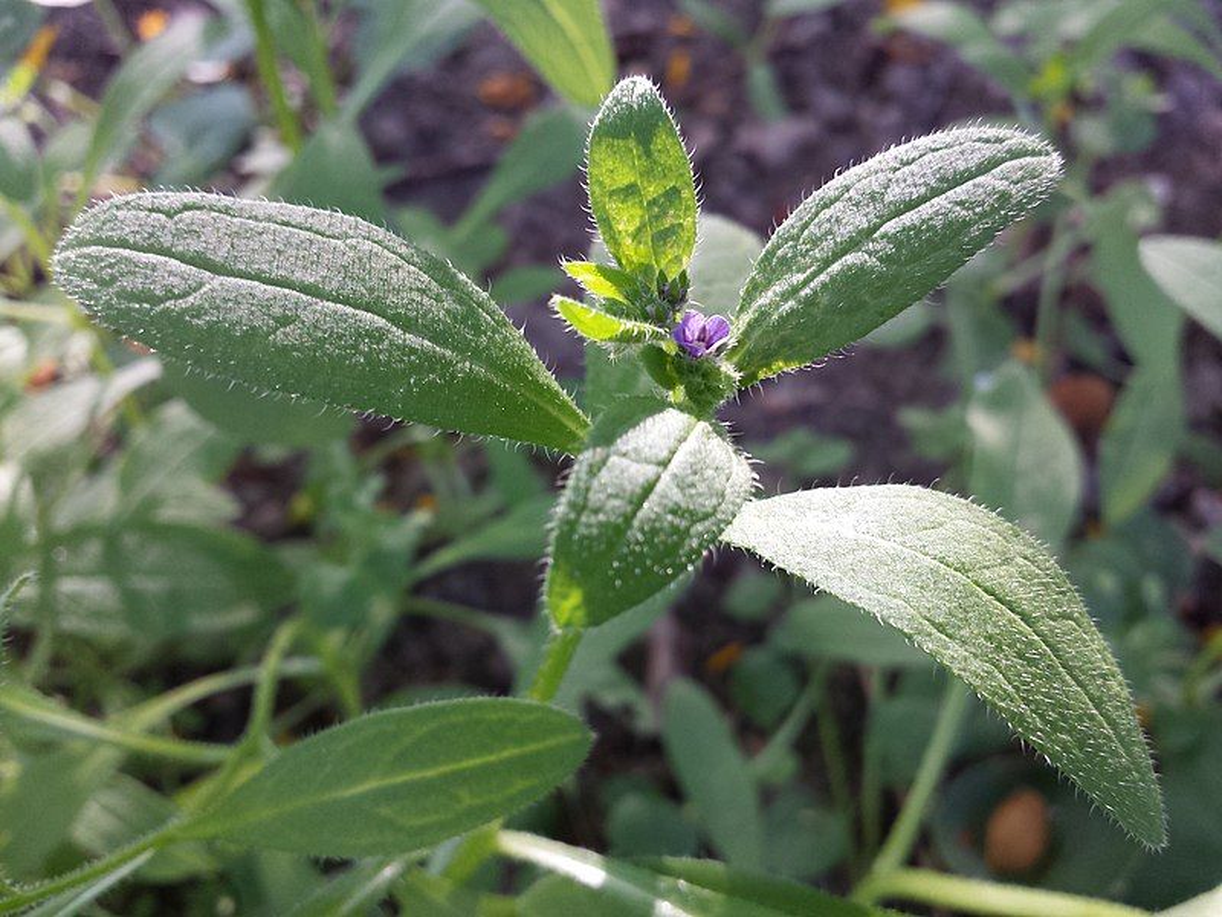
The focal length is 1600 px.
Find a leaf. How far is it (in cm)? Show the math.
Position in the image: (312, 314)
Edge pixels: (69, 236), (582, 419)
Apparent span = √((582 - 69)² + (419 - 236)²) = 545 px
Actual span ≈ 4.2 cm
Depth = focal length × actual span / apparent span = 1600 × 4.2 / 545 = 12.3 cm
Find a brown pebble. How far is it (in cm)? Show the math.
Position in the image: (1018, 833)
Edge pixels: (1001, 874), (1033, 790)
Apparent span = √((1033 - 1001)² + (874 - 790)²) = 90 px
Actual span ≈ 1.0 cm
Depth = focal length × actual span / apparent span = 1600 × 1.0 / 90 = 17.8 cm
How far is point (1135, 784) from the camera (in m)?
0.121
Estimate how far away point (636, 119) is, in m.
0.129
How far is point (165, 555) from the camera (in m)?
0.188
